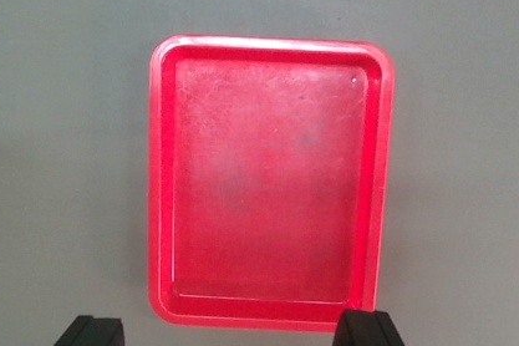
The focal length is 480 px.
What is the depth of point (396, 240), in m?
0.576
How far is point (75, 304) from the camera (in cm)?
59.9
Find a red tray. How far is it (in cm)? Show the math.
Location: (269, 130)
Edge pixels: (261, 326), (273, 38)
Size in the image = sqrt((273 - 261)^2 + (326 - 38)^2) = 288 px
True size ≈ 33.0 cm
Depth = focal length * true size / size in the image = 480 * 33.0 / 288 = 55.0 cm
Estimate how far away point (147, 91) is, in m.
0.556
